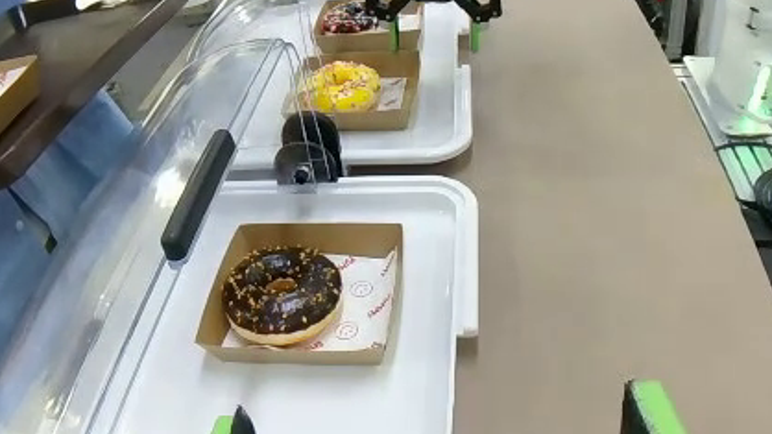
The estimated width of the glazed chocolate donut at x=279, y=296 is 9 centimeters.
